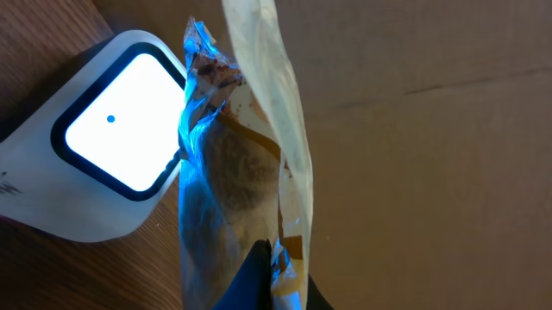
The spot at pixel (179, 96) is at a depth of 196 mm.
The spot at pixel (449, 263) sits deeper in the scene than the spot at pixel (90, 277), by 174 mm.
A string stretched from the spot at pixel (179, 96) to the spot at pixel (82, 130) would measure 66 mm.
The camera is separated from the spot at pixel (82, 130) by 150 mm.
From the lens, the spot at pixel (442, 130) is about 257 mm away.
